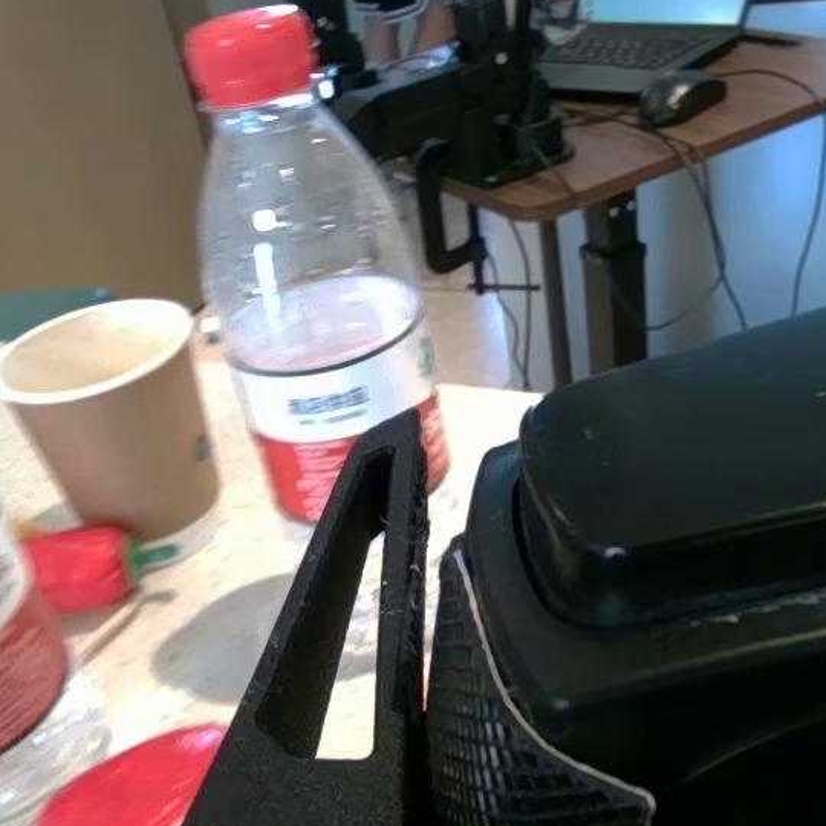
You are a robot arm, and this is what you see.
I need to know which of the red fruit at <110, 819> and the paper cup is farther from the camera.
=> the paper cup
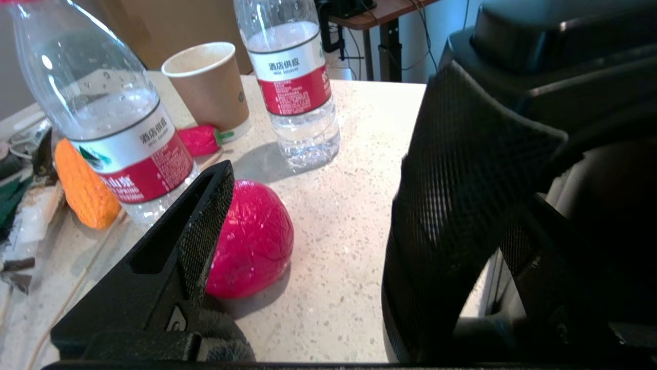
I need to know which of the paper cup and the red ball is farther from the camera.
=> the paper cup
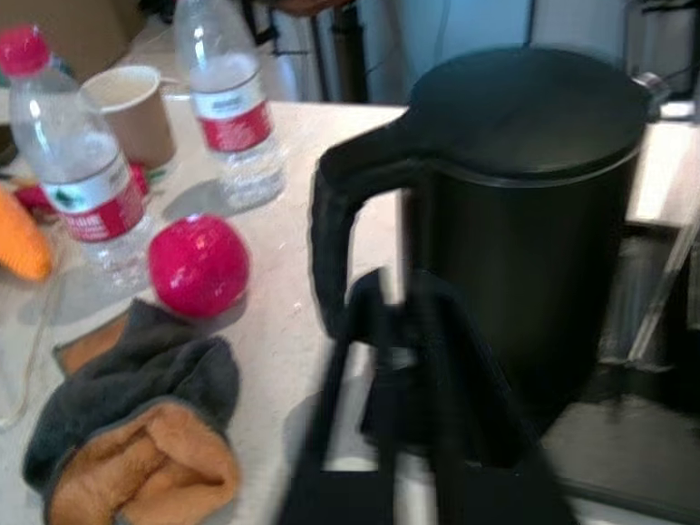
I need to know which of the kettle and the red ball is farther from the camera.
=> the red ball
